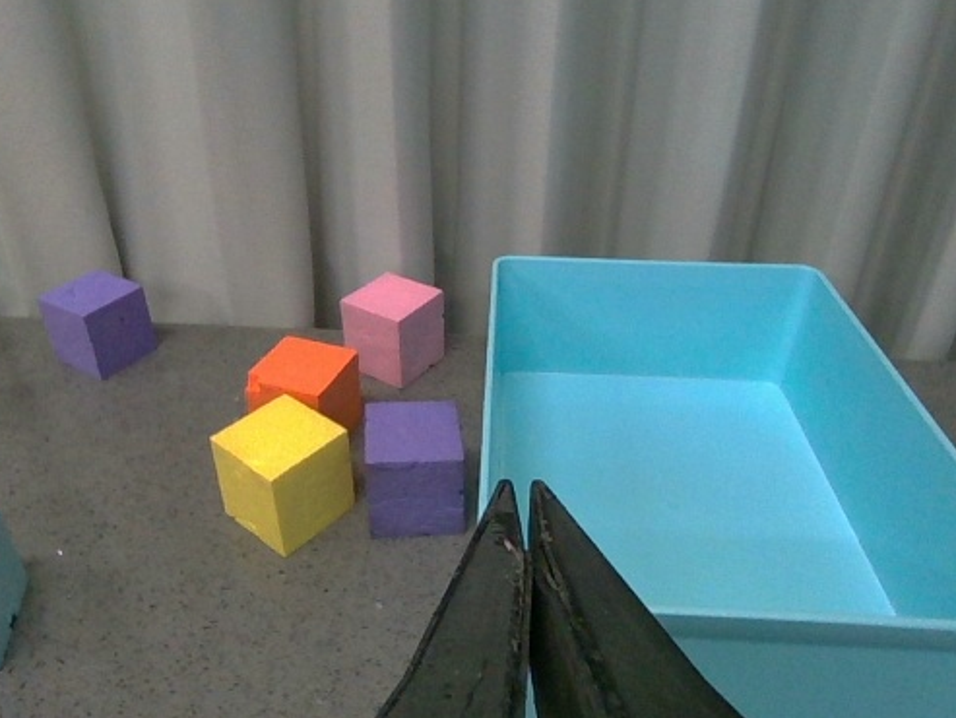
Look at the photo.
The purple block at (97, 319) measures 86mm across.
The distance between the lens and the purple block at (97, 319) is 615mm.
